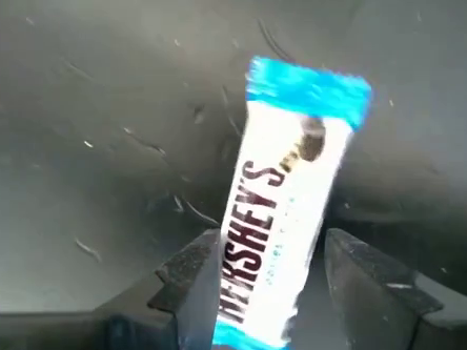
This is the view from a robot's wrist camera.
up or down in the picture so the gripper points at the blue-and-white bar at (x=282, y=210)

up

